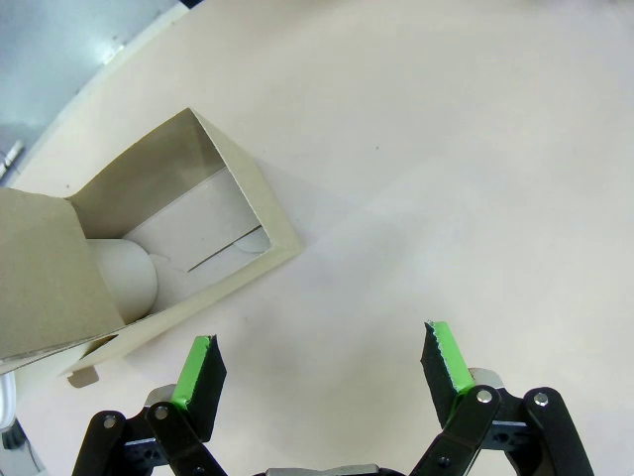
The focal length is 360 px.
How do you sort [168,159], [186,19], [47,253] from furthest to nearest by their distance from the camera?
[186,19] > [168,159] > [47,253]

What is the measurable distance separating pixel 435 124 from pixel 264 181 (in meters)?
0.13

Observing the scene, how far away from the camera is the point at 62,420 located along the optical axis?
0.26m

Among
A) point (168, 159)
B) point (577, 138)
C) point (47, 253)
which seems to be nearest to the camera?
point (47, 253)

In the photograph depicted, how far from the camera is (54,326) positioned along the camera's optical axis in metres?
0.12

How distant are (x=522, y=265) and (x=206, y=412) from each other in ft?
0.71

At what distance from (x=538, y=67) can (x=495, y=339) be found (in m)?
0.22

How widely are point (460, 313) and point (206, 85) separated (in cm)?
25.9

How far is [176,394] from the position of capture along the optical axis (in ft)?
0.33

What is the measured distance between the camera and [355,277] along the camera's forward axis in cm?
23.7

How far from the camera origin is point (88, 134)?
27.9 centimetres

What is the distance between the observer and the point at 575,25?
224 millimetres

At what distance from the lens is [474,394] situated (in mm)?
89

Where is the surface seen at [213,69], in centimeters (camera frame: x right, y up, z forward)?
(-8.5, 14.3, 26.5)

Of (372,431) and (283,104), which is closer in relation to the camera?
(372,431)

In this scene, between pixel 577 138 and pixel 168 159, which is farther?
pixel 577 138

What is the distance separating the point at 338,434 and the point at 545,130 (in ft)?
0.89

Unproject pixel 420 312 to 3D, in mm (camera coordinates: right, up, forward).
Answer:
(69, -46, 229)

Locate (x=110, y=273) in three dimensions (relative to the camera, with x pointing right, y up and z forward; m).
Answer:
(-0.126, -0.018, 0.194)

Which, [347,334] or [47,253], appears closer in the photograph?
[47,253]

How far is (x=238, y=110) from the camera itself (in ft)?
0.85

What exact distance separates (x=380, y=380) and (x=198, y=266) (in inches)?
5.99

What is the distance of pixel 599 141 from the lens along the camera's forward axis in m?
0.22
